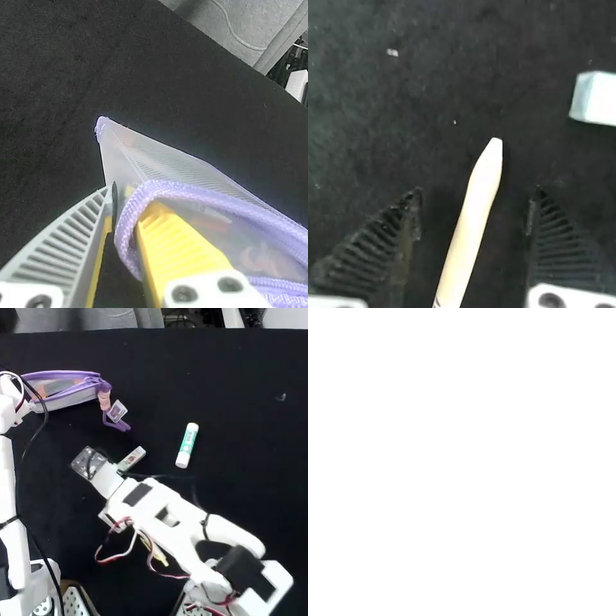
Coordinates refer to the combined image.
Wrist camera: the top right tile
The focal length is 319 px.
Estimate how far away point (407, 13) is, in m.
0.124
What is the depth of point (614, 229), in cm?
13.6
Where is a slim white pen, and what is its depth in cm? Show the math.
Location: (487, 164)
Edges: (455, 231), (482, 240)
Size in pixels = √((482 − 455)² + (240 − 231)²) = 28 px
Real size ≈ 1.2 cm
Distance from the camera = focal length × real size ÷ size in pixels = 319 × 1.2 ÷ 28 = 13.7 cm
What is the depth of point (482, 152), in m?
0.132
